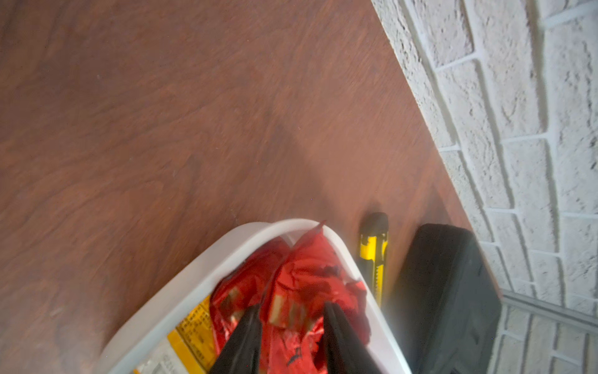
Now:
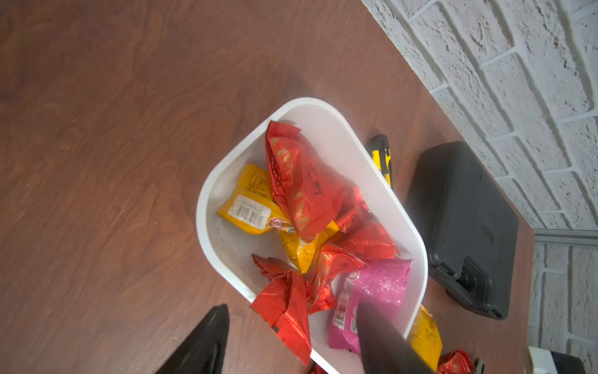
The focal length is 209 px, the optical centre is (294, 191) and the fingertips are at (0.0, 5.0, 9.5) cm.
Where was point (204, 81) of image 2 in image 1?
[129, 140]
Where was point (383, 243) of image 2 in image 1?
out of view
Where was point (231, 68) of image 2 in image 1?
[183, 118]
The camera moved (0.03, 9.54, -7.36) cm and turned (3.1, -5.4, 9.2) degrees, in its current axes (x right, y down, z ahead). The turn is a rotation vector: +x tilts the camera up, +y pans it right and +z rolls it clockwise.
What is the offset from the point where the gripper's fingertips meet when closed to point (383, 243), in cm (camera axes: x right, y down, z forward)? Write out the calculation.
In image 1: out of view, so can't triangulate
Estimated depth ~ 20.4 cm
Right of the camera ~ 8.6 cm
Down from the camera ~ 4.8 cm
From the fingertips = (right, down, depth) - fingertips = (8.6, 4.8, 20.4) - (0.0, 5.0, 9.5) = (8.6, -0.2, 10.9) cm
Between the fingers? no
